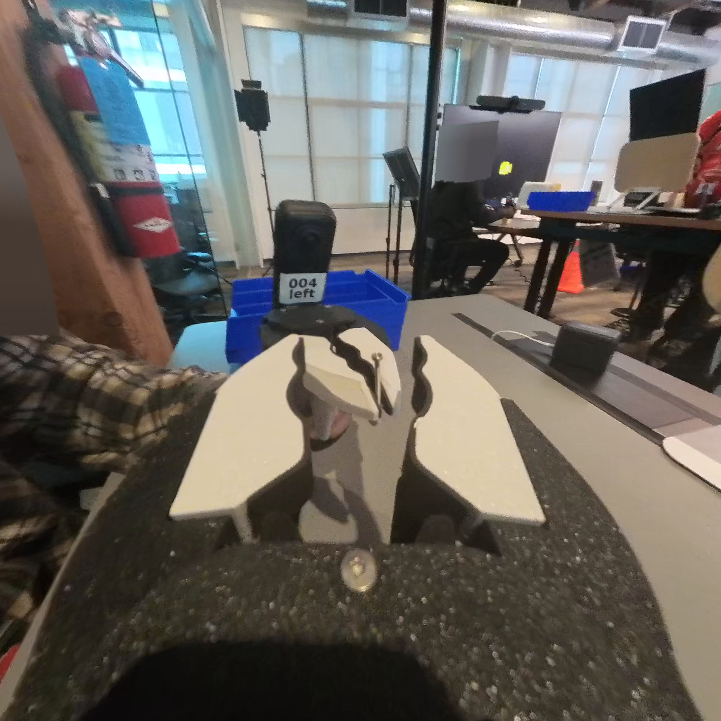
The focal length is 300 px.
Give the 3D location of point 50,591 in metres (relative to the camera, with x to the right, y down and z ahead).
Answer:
(-0.223, 0.166, 0.218)

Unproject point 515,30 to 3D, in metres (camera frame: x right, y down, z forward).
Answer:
(1.878, -3.993, 3.658)

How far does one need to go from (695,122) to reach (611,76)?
5.567m

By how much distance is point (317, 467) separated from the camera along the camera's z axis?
317mm

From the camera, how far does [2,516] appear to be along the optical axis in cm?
25.8

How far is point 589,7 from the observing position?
150.05 inches

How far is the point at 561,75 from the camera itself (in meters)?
4.622

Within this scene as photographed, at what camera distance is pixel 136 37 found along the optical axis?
3.194m

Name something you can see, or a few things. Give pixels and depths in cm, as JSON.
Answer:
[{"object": "screw", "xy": [377, 380], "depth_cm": 15.7}]

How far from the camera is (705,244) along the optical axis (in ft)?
4.000

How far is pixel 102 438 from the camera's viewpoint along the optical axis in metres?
0.325

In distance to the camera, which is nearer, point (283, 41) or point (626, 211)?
point (626, 211)

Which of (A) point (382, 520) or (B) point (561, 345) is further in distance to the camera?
(B) point (561, 345)

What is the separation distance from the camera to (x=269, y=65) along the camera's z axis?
378.1cm

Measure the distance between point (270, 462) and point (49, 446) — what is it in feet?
1.287

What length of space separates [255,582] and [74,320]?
80.0 cm

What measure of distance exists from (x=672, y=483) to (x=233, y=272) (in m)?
4.482

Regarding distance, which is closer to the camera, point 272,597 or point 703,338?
point 272,597
